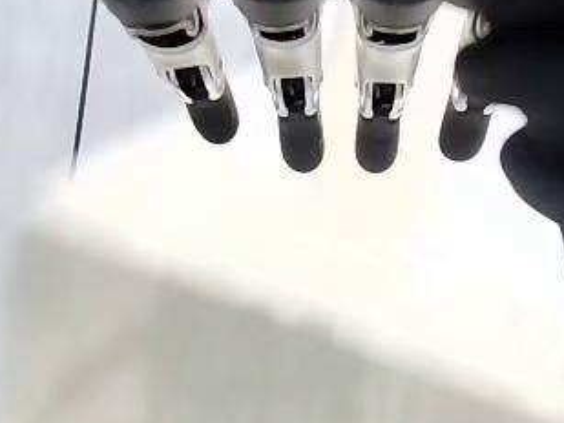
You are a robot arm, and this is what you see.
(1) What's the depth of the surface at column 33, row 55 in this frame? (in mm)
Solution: 731 millimetres from the camera.
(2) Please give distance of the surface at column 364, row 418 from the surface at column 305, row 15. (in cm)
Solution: Around 21.6 centimetres, point to point.
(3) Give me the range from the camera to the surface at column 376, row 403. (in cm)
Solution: 27.1 centimetres, roughly.
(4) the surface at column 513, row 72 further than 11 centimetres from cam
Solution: No
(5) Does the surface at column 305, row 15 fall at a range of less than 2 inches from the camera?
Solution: No
